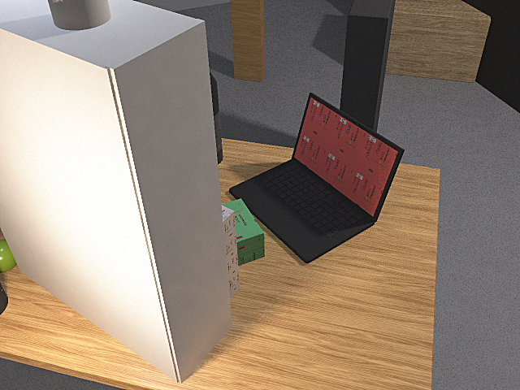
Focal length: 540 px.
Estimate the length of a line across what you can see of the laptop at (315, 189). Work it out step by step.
Real span ≈ 32.8 cm
Edge pixels: (277, 236), (368, 127)
Span in pixels = √((368 - 277)² + (236 - 127)²) = 142 px
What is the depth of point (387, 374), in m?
0.998
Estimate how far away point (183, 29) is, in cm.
65.7
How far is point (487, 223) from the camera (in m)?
2.395
